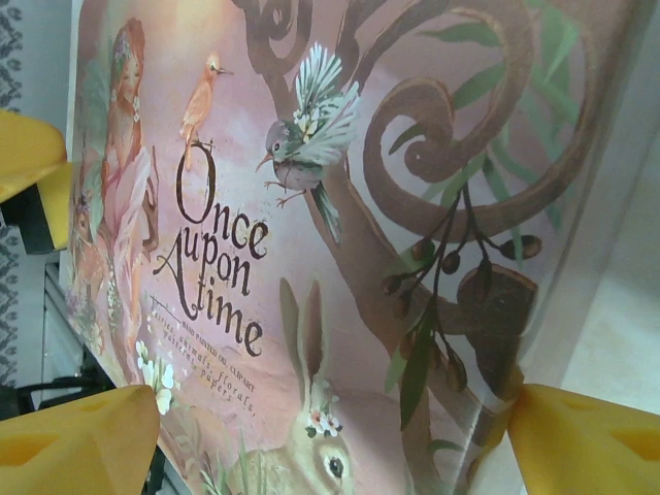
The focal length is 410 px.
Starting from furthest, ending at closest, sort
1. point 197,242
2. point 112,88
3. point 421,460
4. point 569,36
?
point 112,88 → point 197,242 → point 421,460 → point 569,36

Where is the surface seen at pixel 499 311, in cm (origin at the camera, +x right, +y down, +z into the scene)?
(3.0, 1.1, 7.2)

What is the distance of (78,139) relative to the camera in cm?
21.2

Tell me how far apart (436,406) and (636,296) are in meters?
0.09

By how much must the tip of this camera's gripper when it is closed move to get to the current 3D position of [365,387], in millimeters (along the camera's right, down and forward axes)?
(7, -5, -2)

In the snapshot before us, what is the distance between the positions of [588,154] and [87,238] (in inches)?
8.79

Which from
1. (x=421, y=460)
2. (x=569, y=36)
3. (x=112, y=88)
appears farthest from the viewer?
(x=112, y=88)

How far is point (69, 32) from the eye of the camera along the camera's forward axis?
54.0 cm

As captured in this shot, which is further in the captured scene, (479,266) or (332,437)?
(332,437)

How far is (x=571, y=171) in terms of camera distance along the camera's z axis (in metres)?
0.07

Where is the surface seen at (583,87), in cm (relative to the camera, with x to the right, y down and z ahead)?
(3.9, -2.6, 6.2)

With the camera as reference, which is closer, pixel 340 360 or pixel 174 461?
pixel 340 360

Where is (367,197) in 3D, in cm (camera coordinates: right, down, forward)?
(0.8, -1.2, 8.8)

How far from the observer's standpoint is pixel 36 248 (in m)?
0.24

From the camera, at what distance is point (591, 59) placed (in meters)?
0.06

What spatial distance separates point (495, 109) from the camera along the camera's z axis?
7.0 cm

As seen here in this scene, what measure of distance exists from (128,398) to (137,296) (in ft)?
0.33

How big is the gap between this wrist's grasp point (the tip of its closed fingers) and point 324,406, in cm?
0.7

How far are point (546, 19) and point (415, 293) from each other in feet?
0.17

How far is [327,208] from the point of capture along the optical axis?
9.5 cm

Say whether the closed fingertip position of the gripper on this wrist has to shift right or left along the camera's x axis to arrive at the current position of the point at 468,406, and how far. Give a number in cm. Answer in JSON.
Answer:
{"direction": "right", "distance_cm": 2.6}

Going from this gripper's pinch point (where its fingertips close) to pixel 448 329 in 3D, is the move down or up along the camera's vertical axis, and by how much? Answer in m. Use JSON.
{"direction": "up", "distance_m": 0.020}

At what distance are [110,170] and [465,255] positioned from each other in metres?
0.17

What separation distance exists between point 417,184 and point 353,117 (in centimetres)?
2.2

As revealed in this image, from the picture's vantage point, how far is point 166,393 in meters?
0.16

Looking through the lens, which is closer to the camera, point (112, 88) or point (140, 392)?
point (140, 392)

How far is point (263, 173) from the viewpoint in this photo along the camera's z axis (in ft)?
0.36
